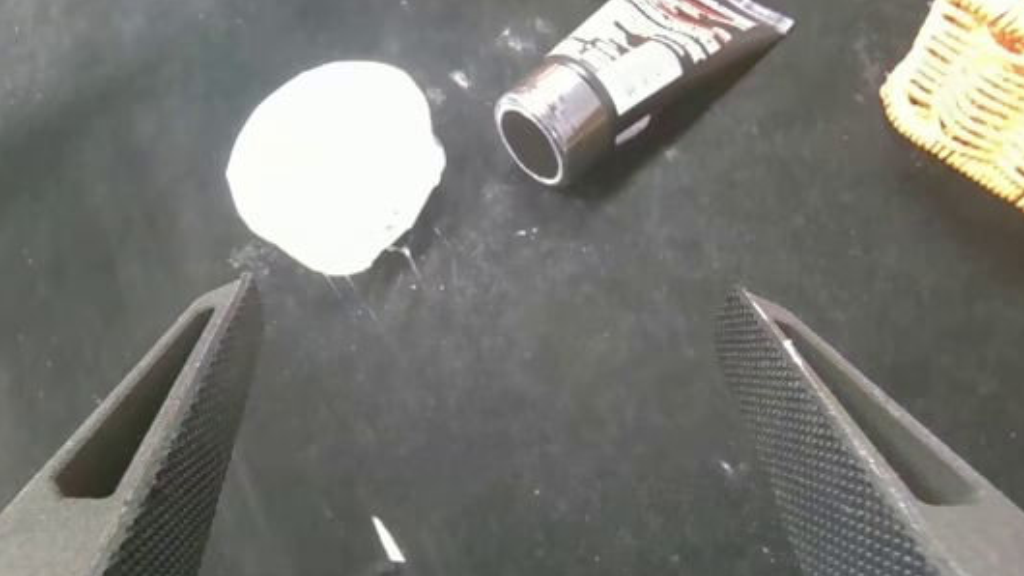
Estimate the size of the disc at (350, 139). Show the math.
True span ≈ 10.6 cm
Endpoints: (281, 248), (397, 68)
Span in pixels = √((397 − 281)² + (248 − 68)²) = 214 px
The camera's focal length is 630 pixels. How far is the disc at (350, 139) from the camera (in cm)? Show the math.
Distance from the camera = focal length × true span / span in pixels = 630 × 10.6 / 214 = 31.2 cm
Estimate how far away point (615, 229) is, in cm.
27.6
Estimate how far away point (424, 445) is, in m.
0.271
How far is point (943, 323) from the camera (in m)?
0.222
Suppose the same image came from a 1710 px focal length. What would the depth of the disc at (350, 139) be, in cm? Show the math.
Distance from the camera = focal length × true span / span in pixels = 1710 × 10.6 / 214 = 84.7 cm
